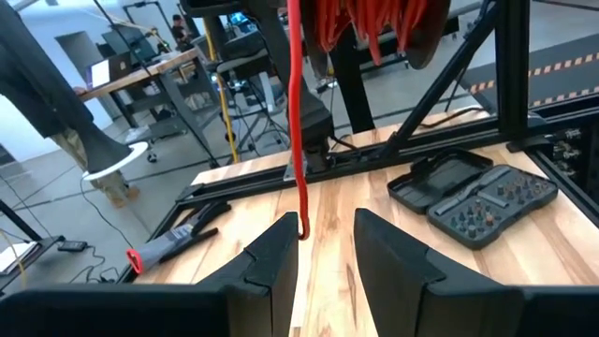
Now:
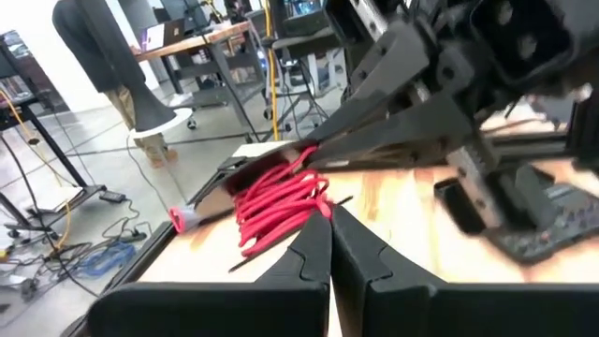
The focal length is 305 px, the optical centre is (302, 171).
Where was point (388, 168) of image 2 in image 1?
[344, 174]
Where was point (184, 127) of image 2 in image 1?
[145, 162]
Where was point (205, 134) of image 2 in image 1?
[167, 165]
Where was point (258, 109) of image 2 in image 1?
[219, 133]
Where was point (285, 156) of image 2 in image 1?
moved
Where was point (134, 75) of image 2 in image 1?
[79, 115]
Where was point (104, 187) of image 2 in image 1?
[62, 237]
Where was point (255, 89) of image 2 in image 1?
[213, 113]
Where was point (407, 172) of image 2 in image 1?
[362, 176]
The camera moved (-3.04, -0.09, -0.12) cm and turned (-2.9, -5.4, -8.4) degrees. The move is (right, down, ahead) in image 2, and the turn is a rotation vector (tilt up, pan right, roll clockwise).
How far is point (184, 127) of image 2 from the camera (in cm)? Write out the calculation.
In image 1: (145, 162)
Lens distortion: small
Without the rotation = (145, 162) rotated by (2.9, 5.4, 8.4) degrees = (183, 127)
Shift in x = 183 - 184 = -1 px, too small to triangulate
Depth by eye ≈ 422.6 cm
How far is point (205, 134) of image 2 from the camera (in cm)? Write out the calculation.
In image 1: (167, 165)
Lens distortion: small
Without the rotation = (167, 165) rotated by (2.9, 5.4, 8.4) degrees = (203, 133)
Shift in x = 203 - 205 = -2 px, too small to triangulate
Depth by eye ≈ 378.6 cm
